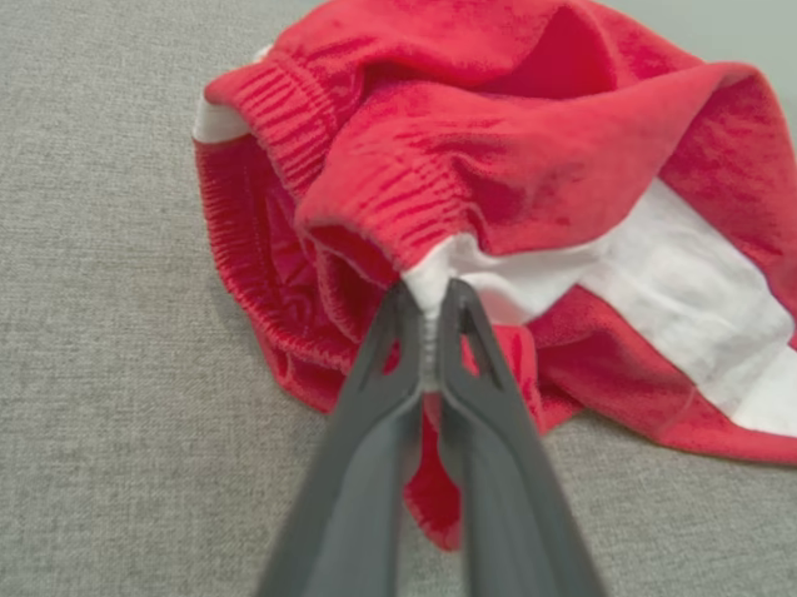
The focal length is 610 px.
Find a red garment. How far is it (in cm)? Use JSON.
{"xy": [469, 133], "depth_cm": 11.1}
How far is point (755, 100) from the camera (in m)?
0.157
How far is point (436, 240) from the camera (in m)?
0.101
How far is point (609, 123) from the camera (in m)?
0.122
